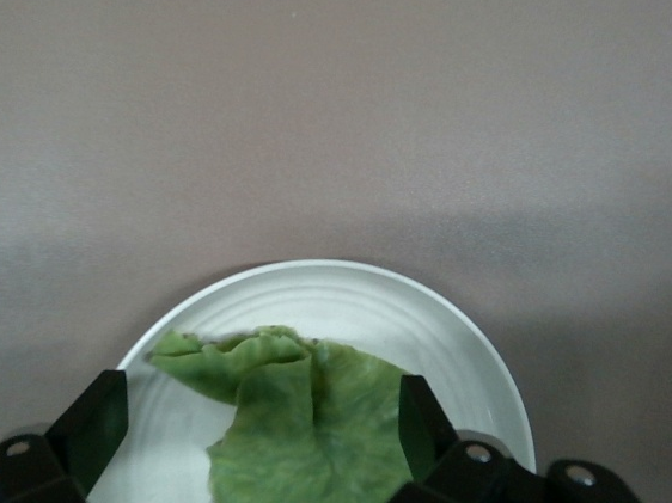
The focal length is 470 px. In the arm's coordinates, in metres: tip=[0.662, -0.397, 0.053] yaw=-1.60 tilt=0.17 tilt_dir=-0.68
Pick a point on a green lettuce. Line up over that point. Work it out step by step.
Green lettuce: pixel (301, 419)
Where the gripper would land: (260, 368)
Gap right in the image: about 0.018 m
Gap up in the image: about -0.023 m
Image right, in the arm's axes = (cos(yaw), sin(yaw)) = (cos(-1.60), sin(-1.60)) = (-0.029, -1.000)
Image up, in the arm's axes = (-sin(yaw), cos(yaw)) = (1.000, -0.029)
Move = gap right * image right + gap up * image up = 0.018 * (-0.029, -1.000) + (-0.023) * (1.000, -0.029) = (-0.024, -0.017) m
New position = tip + move = (0.662, -0.397) + (-0.024, -0.017) = (0.638, -0.414) m
Length of the move = sqrt((-0.024)^2 + (-0.017)^2) = 0.029 m
Lined up already (within 0.02 m)? 0.029 >= 0.02, so no
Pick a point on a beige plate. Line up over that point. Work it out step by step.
Beige plate: pixel (325, 288)
Where the gripper would land: (260, 368)
Gap right in the image: about 0.030 m
Gap up in the image: about 0.034 m
Image right, in the arm's axes = (cos(yaw), sin(yaw)) = (cos(-1.60), sin(-1.60)) = (-0.029, -1.000)
Image up, in the arm's axes = (-sin(yaw), cos(yaw)) = (1.000, -0.029)
Move = gap right * image right + gap up * image up = 0.030 * (-0.029, -1.000) + 0.034 * (1.000, -0.029) = (0.033, -0.031) m
New position = tip + move = (0.662, -0.397) + (0.033, -0.031) = (0.695, -0.428) m
Length of the move = sqrt(0.033^2 + (-0.031)^2) = 0.045 m
Lined up already (within 0.02 m)? 0.045 >= 0.02, so no
